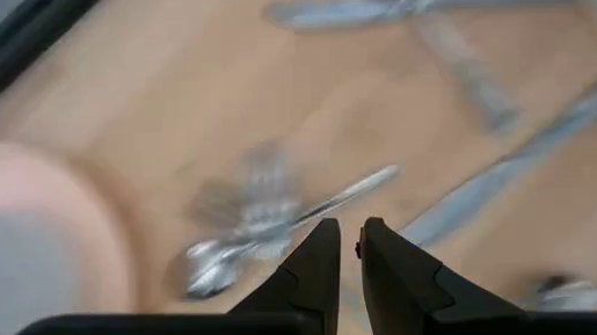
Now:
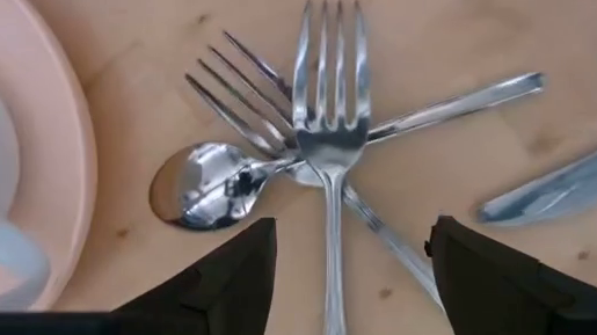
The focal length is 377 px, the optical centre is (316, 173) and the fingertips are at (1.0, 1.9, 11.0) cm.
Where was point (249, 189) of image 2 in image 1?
[228, 268]
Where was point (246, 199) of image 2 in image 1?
[226, 275]
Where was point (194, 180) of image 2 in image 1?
[192, 268]
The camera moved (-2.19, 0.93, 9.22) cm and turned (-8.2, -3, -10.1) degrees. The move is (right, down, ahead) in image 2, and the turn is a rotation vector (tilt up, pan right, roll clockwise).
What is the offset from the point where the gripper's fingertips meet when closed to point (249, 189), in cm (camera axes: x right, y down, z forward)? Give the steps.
Match in image 1: (228, 268)
Lens distortion: small
Corrected for the turn = (228, 268) rotated by (8.2, 3, 10.1) degrees = (240, 197)
Disparity in x = 240 − 249 = -9 px, too small to triangulate
Depth ≈ 15.3 cm
Right of the camera = (x − centre x) × depth ÷ focal length = (249 − 316) × 15.3 ÷ 377 = -2.7 cm
Down from the camera = (y − centre y) × depth ÷ focal length = (189 − 173) × 15.3 ÷ 377 = 0.6 cm
Offset = (right, down, depth) − fingertips = (-2.7, 0.6, 15.3) − (1.0, 1.9, 11.0) = (-3.7, -1.3, 4.3) cm
Between the fingers? no
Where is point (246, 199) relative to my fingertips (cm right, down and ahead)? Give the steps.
Match in image 1: (226, 275)
Lens distortion: small
Corrected for the turn = (226, 275) rotated by (8.2, 3, 10.1) degrees = (237, 203)
Disparity in x = 237 − 246 = -9 px, too small to triangulate
Depth ≈ 15.3 cm
Right of the camera = (x − centre x) × depth ÷ focal length = (246 − 316) × 15.3 ÷ 377 = -2.8 cm
Down from the camera = (y − centre y) × depth ÷ focal length = (199 − 173) × 15.3 ÷ 377 = 1.1 cm
Offset = (right, down, depth) − fingertips = (-2.8, 1.1, 15.3) − (1.0, 1.9, 11.0) = (-3.8, -0.8, 4.3) cm
Between the fingers? no
